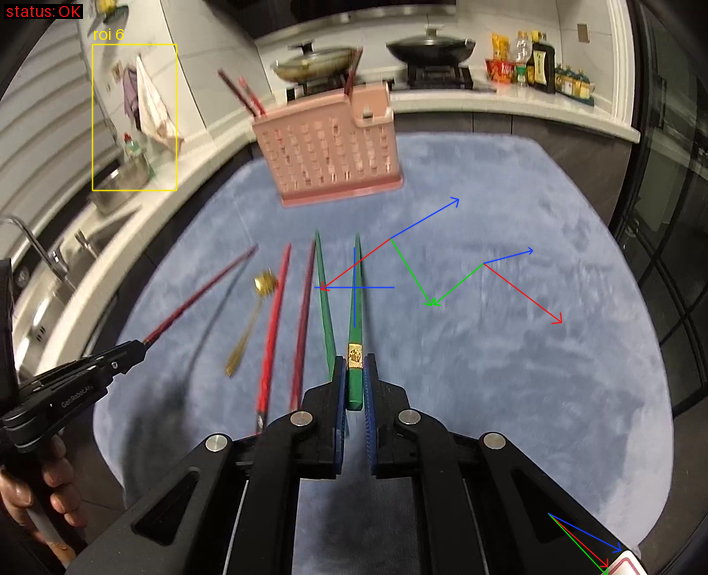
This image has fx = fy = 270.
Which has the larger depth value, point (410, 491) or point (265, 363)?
point (265, 363)
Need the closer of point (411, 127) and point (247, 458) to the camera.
point (247, 458)
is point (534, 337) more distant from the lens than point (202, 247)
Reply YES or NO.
NO
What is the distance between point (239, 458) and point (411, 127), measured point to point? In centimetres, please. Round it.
81 centimetres
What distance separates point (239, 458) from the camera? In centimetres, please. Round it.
6 centimetres
